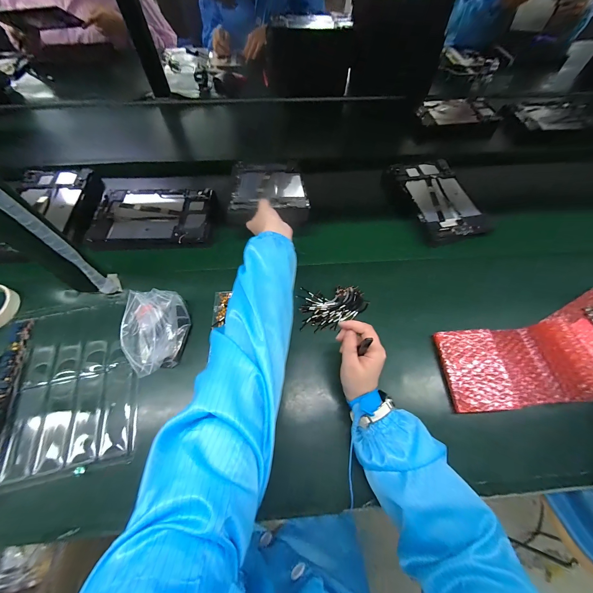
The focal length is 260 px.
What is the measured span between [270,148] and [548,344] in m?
0.95

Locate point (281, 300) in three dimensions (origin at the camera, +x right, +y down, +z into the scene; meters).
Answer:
(-0.019, 0.005, 0.314)

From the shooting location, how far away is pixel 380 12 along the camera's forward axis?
74.2 cm

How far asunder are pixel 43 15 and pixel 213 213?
110.5 centimetres

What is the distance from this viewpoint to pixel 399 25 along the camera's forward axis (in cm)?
74.4

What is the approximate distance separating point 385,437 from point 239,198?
1.532 feet

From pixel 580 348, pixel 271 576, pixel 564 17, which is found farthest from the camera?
pixel 564 17

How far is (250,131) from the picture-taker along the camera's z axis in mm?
899

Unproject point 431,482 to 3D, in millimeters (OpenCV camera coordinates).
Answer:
(159, 219, 301)

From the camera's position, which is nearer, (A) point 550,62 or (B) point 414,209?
(B) point 414,209

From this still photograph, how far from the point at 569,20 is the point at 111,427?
178.2cm

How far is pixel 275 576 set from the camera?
0.30m

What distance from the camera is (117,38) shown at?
968 millimetres

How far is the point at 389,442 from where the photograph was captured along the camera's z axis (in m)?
0.32

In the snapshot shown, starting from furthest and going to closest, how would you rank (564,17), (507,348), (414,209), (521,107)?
(564,17) > (521,107) > (414,209) > (507,348)

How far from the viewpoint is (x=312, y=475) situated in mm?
367

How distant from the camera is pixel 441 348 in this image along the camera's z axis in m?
0.43

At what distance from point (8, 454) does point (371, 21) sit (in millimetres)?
1278

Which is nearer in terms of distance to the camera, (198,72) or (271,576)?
(271,576)

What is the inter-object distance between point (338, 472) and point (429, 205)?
0.57 m

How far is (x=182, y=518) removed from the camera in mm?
174

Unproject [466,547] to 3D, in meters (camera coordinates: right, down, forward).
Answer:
(0.179, 0.266, 0.270)

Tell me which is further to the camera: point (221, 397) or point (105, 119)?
point (105, 119)
